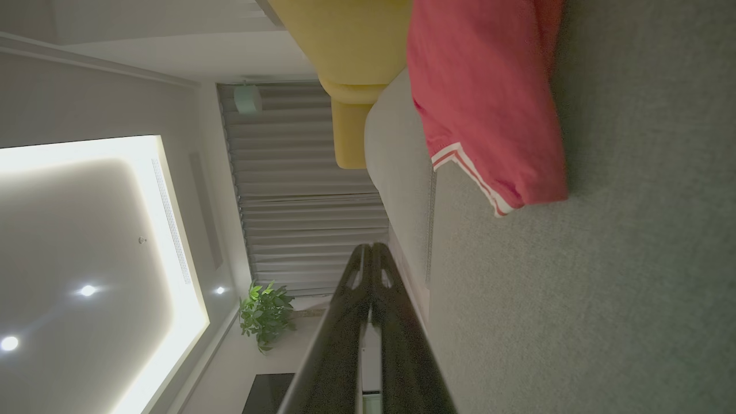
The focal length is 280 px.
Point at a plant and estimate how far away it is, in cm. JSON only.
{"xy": [267, 308], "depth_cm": 336.9}
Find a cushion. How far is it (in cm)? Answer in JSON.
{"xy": [479, 50], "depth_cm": 14.1}
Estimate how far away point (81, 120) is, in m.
1.89
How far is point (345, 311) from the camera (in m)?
0.07
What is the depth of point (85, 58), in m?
1.76
